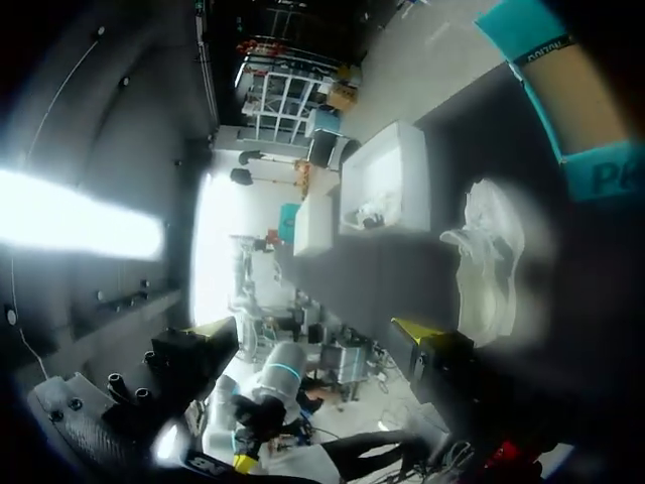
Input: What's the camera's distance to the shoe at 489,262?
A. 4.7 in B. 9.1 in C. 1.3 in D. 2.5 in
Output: B
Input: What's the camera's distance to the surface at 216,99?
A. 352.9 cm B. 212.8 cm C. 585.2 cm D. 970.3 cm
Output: A
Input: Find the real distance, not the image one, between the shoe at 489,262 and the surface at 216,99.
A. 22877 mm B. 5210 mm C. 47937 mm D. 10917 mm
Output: B
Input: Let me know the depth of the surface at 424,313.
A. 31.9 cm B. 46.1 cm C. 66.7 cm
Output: B
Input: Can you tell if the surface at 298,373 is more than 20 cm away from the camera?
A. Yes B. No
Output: A
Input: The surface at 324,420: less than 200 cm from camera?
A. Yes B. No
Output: B
